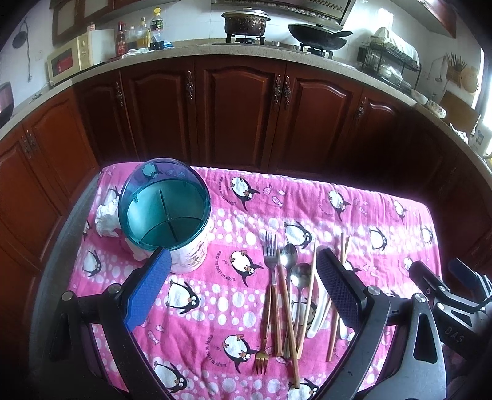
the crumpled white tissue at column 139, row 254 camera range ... 27.2 cm
